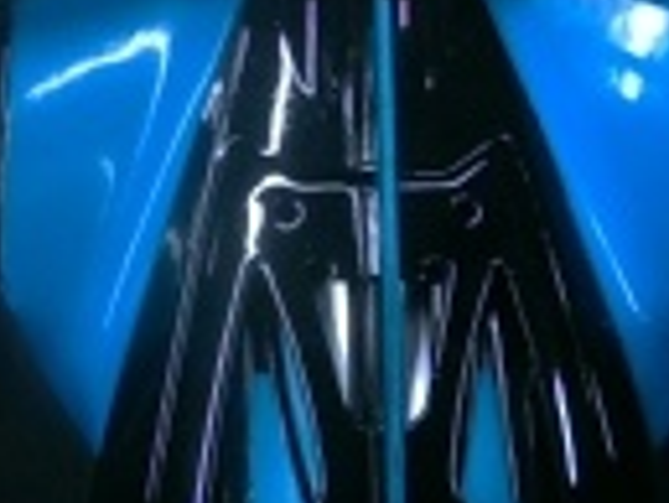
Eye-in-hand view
The range from the camera to the car at column 370, row 235 is 76 millimeters.
From where the picture was taken, the spot at column 7, row 2 is about 73 millimeters away.
The vector from the spot at column 147, row 163 to the car at column 370, row 235 has a length of 16 millimeters.
The image puts the spot at column 609, row 95 at a depth of 75 millimeters.
The distance of the spot at column 588, row 479 from the spot at column 127, row 194 is about 36 millimeters.
